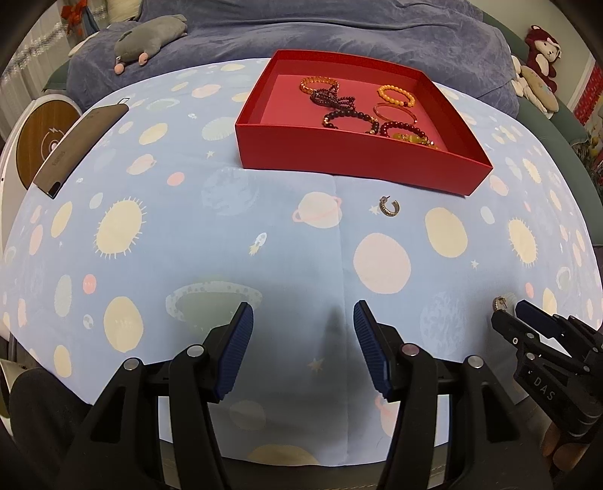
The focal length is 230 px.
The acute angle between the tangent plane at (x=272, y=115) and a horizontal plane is 2 deg.
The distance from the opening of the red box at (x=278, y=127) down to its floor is 50 millimetres.
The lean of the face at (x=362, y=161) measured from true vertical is 1 deg.
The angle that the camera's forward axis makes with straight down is 26 deg.
